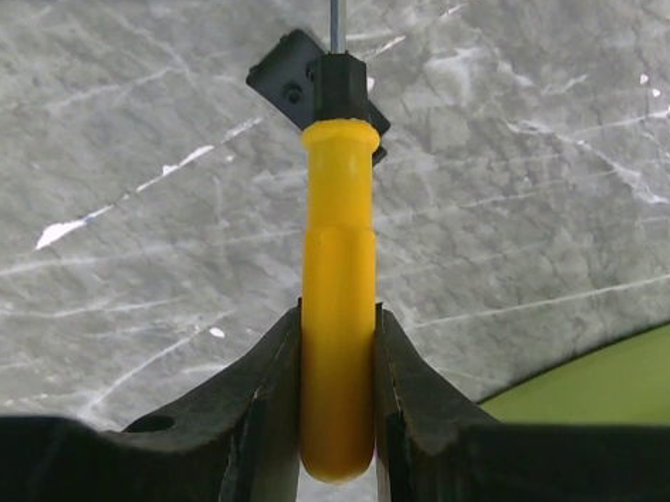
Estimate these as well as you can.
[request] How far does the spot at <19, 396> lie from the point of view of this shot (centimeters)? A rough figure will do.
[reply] 29
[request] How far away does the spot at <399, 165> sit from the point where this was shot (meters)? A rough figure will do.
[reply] 0.24
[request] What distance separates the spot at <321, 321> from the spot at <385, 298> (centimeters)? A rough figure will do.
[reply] 17
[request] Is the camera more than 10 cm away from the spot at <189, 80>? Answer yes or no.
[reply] Yes.
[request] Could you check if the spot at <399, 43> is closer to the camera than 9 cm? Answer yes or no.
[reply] No.
